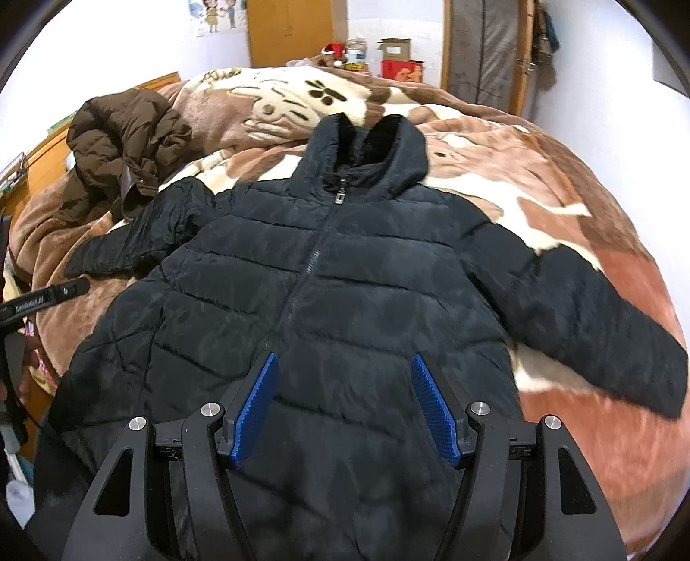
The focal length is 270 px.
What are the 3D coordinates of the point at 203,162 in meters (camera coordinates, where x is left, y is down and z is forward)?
(0.367, -0.336, 0.572)

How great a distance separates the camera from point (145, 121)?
0.434 metres

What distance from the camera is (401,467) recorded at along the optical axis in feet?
0.528

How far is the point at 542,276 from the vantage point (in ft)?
0.837

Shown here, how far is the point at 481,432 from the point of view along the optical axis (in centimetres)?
6.3

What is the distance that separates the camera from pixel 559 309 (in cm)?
22.1

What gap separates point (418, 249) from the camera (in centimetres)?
31.9

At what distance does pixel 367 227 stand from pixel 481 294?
0.174 meters

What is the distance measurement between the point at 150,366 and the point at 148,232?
24.6 centimetres

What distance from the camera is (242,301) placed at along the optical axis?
28.9 cm

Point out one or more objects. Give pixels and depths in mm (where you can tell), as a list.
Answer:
- black quilted hooded jacket (345, 281): 302 mm
- crumpled brown puffer jacket (125, 142)

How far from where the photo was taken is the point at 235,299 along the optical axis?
0.292 metres

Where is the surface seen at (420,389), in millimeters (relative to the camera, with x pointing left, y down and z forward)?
(-33, 42, 104)

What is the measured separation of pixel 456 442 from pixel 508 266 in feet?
0.933

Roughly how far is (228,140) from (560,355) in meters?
0.837

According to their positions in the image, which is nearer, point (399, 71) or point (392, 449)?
point (392, 449)

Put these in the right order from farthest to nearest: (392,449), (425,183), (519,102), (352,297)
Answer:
(519,102) → (425,183) → (352,297) → (392,449)

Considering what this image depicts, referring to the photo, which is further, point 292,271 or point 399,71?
point 399,71
